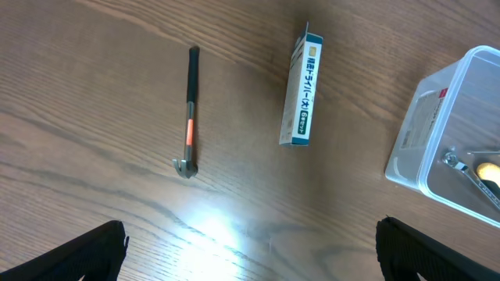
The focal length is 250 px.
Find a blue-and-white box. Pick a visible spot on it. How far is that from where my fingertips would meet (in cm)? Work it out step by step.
Where the fingertips would meet: at (249, 230), depth ≈ 9.5 cm
Blue-and-white box: at (302, 88), depth ≈ 29.9 cm
Forward = object depth − fingertip depth = 29.9 − 9.5 = 20.4 cm
Right of the fingertips ≈ 6.1 cm
Down from the fingertips ≈ -9.5 cm
Straight-line distance = √(forward² + right² + down²) = √(20.4² + 6.1² + (-9.5)²) = 23.3 cm
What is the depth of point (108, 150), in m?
0.363
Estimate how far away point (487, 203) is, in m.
0.377
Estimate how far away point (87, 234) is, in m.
0.078
